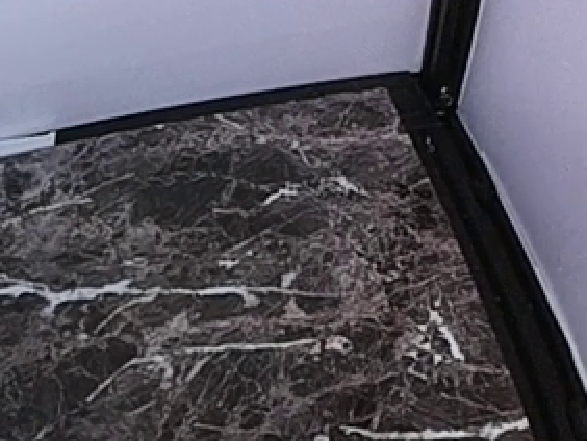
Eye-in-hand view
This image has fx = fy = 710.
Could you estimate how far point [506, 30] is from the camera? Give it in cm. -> around 52.2 cm
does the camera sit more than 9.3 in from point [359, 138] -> yes
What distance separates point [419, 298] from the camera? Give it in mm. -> around 465 mm
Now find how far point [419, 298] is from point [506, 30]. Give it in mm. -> around 219 mm
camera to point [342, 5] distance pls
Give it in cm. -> around 55.7 cm
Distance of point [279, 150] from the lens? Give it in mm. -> around 540 mm
